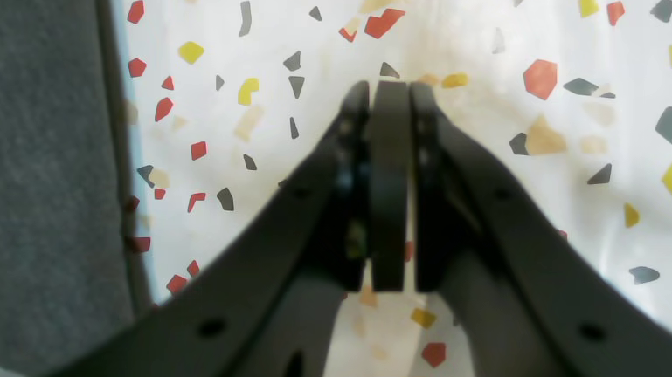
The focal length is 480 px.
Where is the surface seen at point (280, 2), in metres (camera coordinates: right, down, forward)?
(-0.022, -0.078, 0.200)

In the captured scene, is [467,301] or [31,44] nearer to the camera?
[467,301]

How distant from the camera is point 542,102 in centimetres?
16.4

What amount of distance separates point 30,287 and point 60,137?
6.4 centimetres

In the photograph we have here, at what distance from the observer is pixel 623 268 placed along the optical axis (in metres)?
0.159

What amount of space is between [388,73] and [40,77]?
15.7cm

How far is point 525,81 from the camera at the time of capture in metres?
0.166

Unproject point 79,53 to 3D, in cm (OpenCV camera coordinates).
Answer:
(-11.3, -6.1, 22.7)

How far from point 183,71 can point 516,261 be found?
18.9 centimetres

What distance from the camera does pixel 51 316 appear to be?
215 mm

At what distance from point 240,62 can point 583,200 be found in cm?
14.9

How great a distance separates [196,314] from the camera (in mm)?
64

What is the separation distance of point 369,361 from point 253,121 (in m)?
0.110

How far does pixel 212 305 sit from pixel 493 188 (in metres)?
0.049

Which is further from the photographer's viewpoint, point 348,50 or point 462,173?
point 348,50

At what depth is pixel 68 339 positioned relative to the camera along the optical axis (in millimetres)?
213

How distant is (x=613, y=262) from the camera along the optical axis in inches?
6.29

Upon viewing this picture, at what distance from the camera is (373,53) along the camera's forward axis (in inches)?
7.35

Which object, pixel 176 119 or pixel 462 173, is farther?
pixel 176 119

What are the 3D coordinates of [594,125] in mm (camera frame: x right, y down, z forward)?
(92, -22, 158)

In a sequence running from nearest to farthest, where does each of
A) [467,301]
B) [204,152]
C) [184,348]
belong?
1. [184,348]
2. [467,301]
3. [204,152]

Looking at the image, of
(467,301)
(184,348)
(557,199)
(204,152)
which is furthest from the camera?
(204,152)

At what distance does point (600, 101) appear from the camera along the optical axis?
0.157 meters
